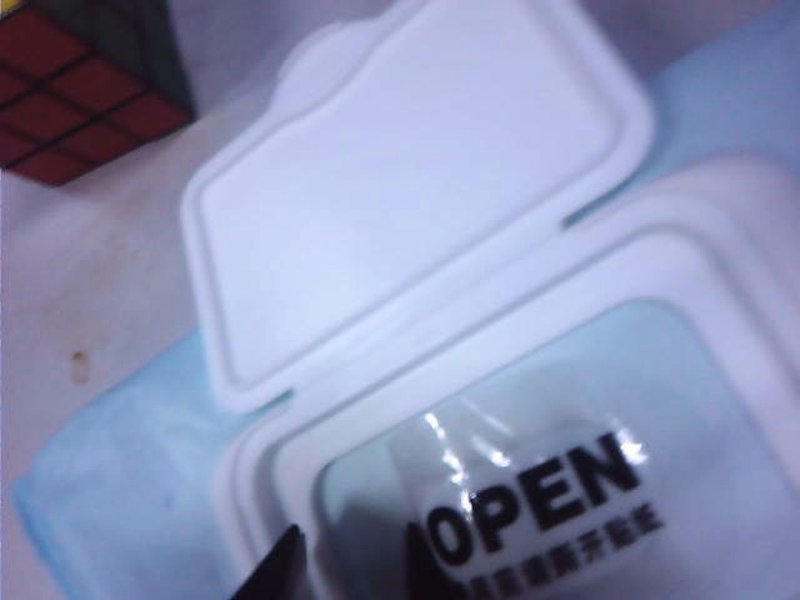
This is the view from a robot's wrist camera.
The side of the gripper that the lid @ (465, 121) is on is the right.
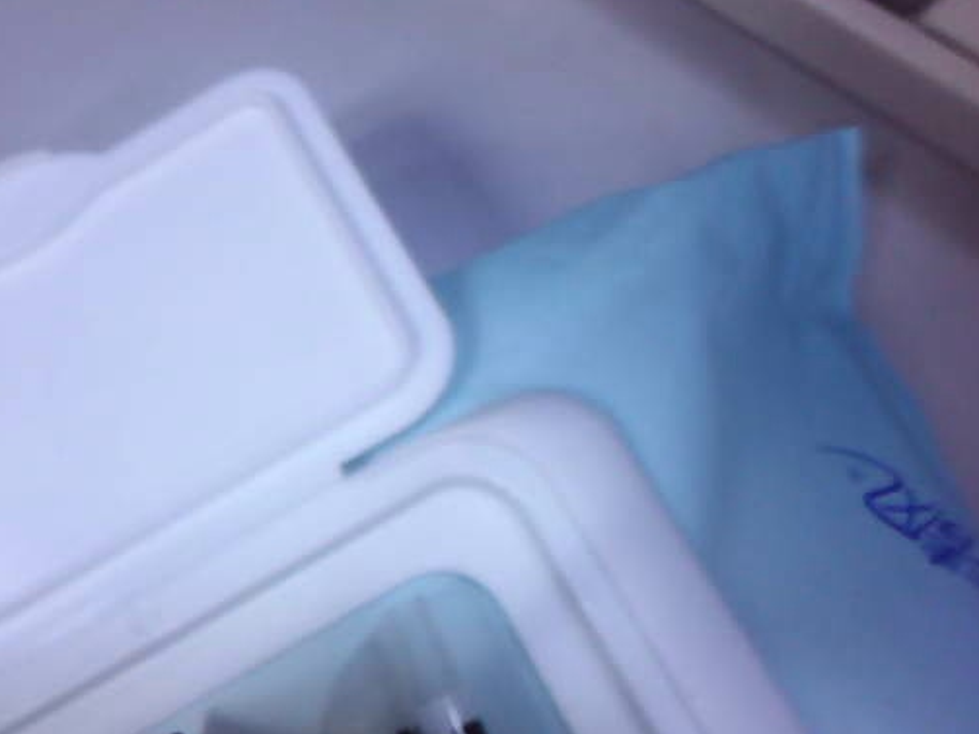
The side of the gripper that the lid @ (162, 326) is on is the left.
